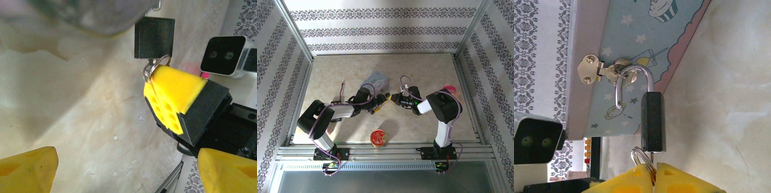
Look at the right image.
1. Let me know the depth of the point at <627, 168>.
23.3cm.
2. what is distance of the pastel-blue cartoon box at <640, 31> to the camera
11.5cm.
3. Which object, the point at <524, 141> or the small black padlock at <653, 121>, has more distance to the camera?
The point at <524, 141>.
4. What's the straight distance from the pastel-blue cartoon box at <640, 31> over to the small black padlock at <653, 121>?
5.9cm.
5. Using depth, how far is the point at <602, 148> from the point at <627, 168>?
15.4cm.
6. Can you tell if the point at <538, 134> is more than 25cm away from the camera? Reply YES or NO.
NO.
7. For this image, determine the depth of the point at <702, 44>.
11.8cm.
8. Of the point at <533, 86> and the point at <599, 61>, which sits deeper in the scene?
The point at <533, 86>.
